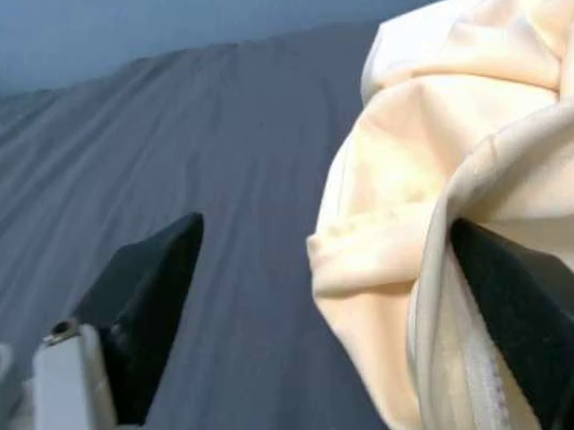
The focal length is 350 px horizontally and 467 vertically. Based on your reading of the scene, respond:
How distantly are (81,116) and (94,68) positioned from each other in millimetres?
206

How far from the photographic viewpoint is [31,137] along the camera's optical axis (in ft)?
1.596

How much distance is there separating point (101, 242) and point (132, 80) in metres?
0.279

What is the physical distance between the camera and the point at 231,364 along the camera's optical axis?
0.222m

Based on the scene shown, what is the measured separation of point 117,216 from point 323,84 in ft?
0.760

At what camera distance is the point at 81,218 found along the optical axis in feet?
1.126

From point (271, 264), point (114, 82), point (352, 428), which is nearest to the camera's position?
point (352, 428)

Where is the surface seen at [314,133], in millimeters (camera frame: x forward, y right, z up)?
(333, 26, 58)

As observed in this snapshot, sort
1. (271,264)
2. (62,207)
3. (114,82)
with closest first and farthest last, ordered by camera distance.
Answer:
1. (271,264)
2. (62,207)
3. (114,82)

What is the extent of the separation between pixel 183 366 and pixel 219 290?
0.047 metres

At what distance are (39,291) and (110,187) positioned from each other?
9.7 centimetres

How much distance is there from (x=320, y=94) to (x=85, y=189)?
257 millimetres

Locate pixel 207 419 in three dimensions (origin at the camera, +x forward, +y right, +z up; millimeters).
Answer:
(207, -48, -92)

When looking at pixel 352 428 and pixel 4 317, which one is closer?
pixel 352 428

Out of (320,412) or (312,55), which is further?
(312,55)

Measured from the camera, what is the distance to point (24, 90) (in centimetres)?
70.8

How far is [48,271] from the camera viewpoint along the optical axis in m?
0.314

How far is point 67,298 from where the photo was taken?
11.35 inches

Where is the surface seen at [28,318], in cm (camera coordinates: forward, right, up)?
(29.0, -21.2, -6.4)

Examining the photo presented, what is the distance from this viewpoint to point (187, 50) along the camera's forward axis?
1.853ft

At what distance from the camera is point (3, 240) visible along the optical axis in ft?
1.181

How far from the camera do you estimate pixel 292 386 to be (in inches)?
8.00

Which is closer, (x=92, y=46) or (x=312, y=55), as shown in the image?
(x=312, y=55)
